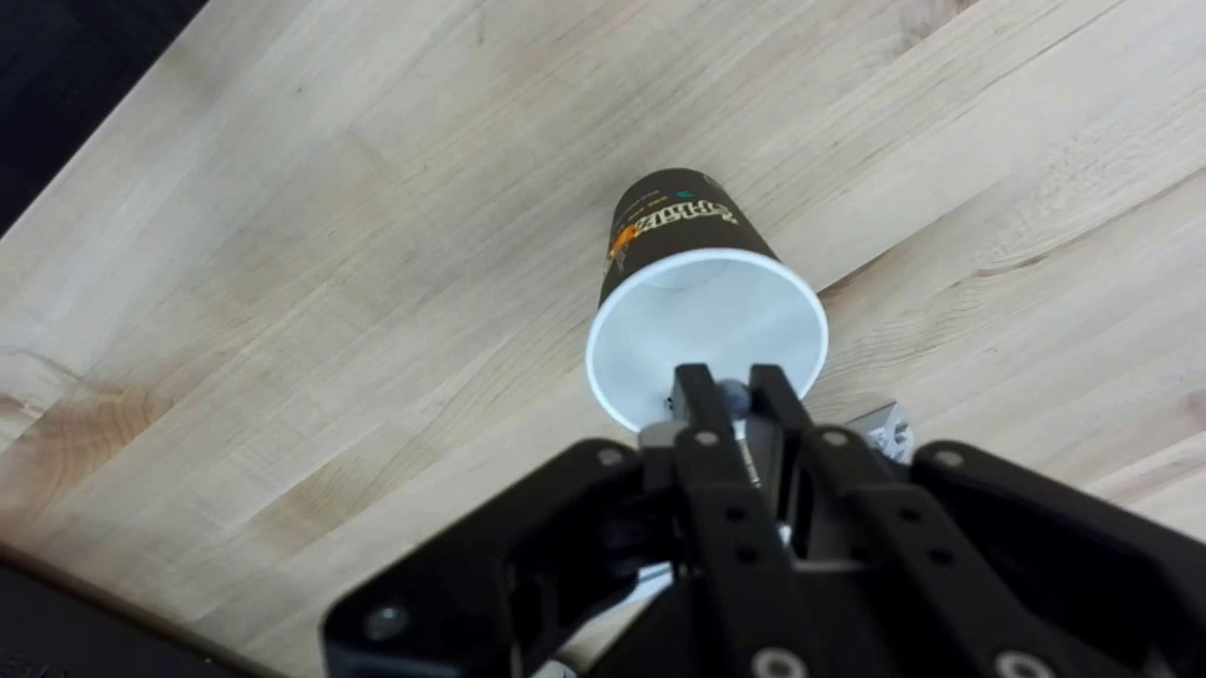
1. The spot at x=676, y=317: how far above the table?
4.2 centimetres.
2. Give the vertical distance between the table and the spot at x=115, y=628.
1.7 centimetres.
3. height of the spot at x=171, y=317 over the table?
0.0 centimetres.
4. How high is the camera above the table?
30.9 centimetres.
